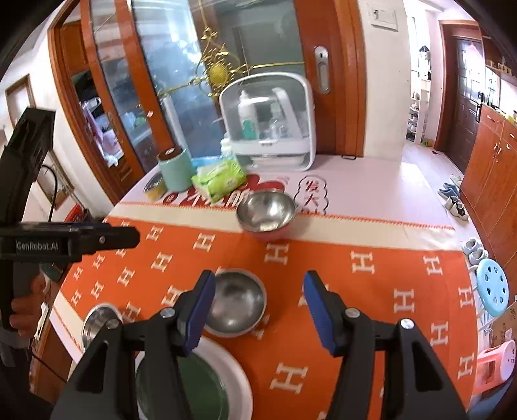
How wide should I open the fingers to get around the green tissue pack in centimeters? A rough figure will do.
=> approximately 10 cm
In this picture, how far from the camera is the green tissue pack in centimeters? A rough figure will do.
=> approximately 52 cm
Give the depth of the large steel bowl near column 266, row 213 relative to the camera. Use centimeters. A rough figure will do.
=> approximately 42 cm
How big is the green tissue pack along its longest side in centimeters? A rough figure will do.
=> approximately 14 cm
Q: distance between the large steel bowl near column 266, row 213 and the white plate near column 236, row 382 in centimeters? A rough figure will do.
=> approximately 33 cm
